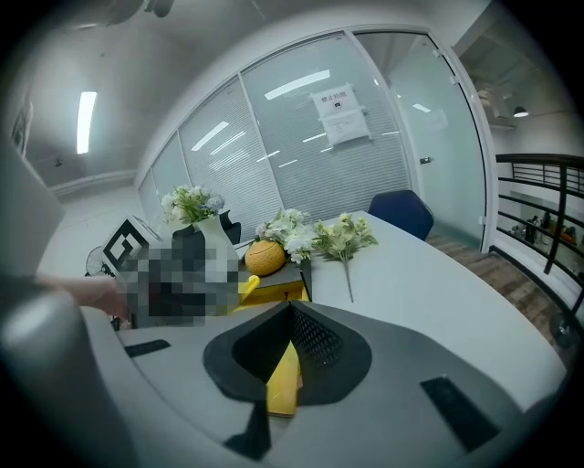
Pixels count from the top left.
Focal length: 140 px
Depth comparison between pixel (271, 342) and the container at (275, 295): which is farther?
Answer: container at (275, 295)
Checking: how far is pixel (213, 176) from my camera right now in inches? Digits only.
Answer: 52.9
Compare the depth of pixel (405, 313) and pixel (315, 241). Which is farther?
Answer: pixel (315, 241)
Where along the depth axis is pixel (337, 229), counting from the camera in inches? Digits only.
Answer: 15.9
